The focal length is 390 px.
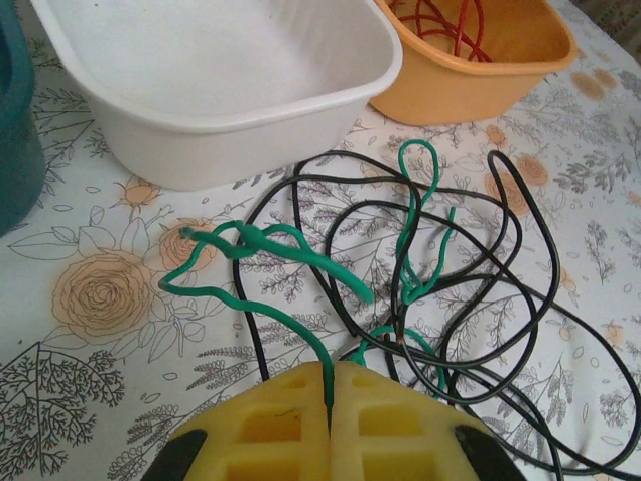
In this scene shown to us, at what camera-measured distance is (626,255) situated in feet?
0.94

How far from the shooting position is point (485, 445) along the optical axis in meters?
0.06

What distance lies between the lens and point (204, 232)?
18.8cm

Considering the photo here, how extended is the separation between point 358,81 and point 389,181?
2.47 inches

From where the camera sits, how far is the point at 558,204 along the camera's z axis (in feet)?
0.95

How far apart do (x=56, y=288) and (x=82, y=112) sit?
0.328 ft

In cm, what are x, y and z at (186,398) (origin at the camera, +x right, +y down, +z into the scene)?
(-5.5, 6.5, 16.0)

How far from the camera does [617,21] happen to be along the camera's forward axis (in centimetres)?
50.3

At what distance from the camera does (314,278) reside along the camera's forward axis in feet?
0.67

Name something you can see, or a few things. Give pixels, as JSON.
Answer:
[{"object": "green cable", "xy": [259, 309]}]

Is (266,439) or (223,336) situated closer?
(266,439)

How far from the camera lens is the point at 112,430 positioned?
0.15 meters

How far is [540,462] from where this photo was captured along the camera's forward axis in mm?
189

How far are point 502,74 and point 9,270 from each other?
27.4 cm

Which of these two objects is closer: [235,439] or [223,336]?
[235,439]

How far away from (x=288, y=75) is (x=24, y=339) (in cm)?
21.0

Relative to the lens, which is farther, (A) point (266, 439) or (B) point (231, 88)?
(B) point (231, 88)

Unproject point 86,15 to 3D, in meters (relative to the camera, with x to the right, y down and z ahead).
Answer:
(-0.142, -0.136, 0.236)
